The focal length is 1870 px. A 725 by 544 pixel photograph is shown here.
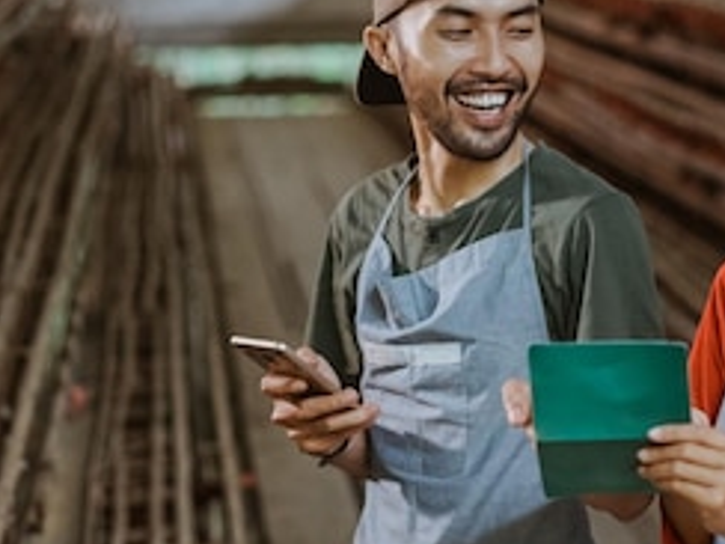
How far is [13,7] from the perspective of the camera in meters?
8.82

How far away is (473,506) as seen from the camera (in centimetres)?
210

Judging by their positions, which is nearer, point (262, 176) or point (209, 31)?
point (262, 176)

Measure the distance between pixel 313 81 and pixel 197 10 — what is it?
1.10 metres

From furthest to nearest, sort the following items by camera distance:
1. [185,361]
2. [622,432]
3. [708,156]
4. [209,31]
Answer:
[209,31]
[708,156]
[185,361]
[622,432]

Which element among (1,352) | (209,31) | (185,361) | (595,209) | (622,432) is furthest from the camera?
(209,31)

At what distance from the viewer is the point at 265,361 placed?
1.98m

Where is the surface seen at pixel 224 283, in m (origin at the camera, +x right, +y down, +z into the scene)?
(-0.58, 0.05, 7.88)

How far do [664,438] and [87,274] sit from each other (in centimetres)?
520

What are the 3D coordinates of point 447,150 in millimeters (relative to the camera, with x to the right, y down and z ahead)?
(95, -136, 2088)

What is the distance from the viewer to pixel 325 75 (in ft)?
51.3

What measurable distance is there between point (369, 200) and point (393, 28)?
0.25 meters

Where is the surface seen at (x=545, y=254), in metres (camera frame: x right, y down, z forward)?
(0.20, -0.02, 2.05)

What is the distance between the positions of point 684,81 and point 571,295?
20.8ft

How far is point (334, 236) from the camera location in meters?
2.28

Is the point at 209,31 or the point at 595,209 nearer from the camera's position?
the point at 595,209

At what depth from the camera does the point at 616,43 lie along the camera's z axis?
9.12 metres

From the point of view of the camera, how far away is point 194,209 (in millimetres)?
8752

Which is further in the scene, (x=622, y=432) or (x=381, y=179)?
(x=381, y=179)

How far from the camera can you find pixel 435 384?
82.8 inches

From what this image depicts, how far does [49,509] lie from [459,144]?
9.05ft

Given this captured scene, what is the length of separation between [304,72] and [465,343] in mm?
13687

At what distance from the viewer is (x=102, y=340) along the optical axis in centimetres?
631
